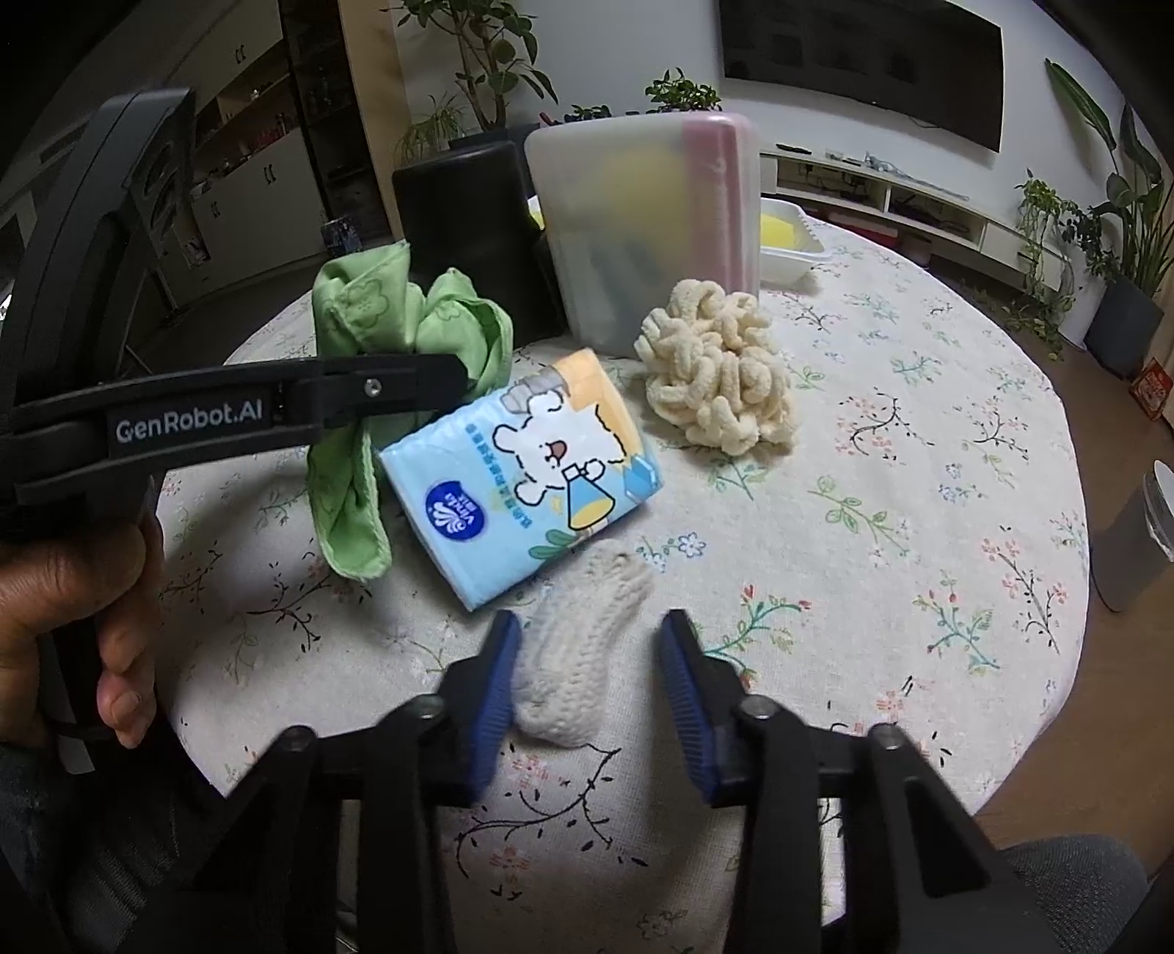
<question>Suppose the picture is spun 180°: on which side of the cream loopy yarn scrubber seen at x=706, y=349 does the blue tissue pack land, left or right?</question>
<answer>Right.</answer>
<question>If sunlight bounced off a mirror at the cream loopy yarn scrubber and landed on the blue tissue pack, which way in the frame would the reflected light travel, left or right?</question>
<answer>Left.</answer>
